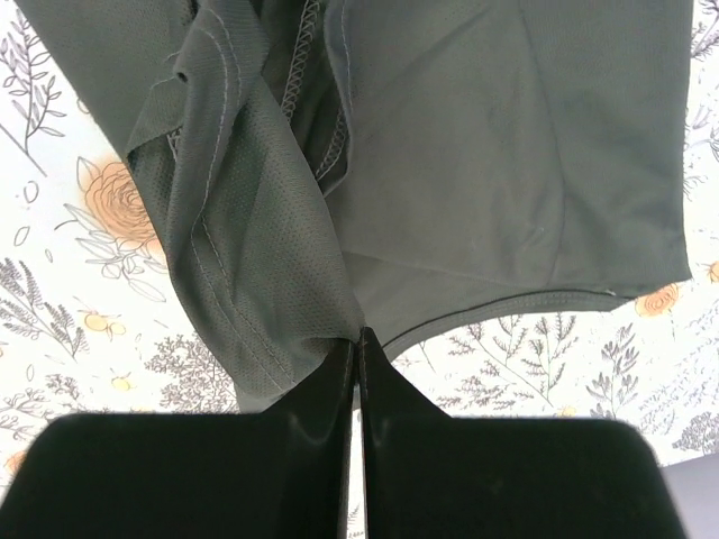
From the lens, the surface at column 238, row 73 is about 5.4 inches away.
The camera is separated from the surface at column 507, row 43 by 6.9 inches.
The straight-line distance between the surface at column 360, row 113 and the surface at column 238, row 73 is 2.4 inches.
